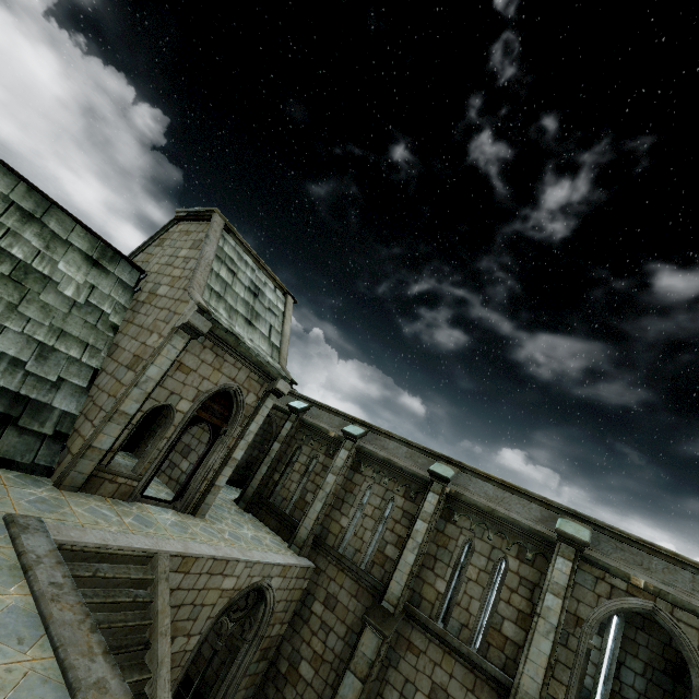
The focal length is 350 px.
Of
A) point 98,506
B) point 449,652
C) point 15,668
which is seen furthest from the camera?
point 449,652

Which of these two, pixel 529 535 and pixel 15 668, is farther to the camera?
pixel 529 535

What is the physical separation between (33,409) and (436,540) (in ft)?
36.9

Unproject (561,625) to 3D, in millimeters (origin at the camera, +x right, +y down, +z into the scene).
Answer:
(5171, 6713, 8508)

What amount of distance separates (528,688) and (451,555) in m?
3.14

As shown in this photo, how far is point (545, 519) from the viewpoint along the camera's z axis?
9992mm

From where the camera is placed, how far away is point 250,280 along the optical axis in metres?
12.1

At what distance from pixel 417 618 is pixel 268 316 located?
34.3 ft

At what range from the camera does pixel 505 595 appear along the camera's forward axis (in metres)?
9.57

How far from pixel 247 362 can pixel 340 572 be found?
25.1 ft

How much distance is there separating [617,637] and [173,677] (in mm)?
12305

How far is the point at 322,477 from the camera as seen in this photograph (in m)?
13.7

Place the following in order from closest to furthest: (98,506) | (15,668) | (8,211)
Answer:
(15,668) < (98,506) < (8,211)

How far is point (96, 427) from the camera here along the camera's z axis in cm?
783

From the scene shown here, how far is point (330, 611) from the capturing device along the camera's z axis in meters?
11.2

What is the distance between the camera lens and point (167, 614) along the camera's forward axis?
6.62 meters

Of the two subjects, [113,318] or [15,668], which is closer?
[15,668]

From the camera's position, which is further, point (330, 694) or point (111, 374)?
point (330, 694)

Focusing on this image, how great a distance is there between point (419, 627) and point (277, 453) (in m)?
7.78

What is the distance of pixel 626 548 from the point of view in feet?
29.4

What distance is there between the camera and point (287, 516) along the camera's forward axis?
13344mm

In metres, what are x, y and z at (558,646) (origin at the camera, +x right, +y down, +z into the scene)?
(5.08, 7.21, 8.49)

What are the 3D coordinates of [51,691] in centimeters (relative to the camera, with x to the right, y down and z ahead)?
(-290, 334, 341)
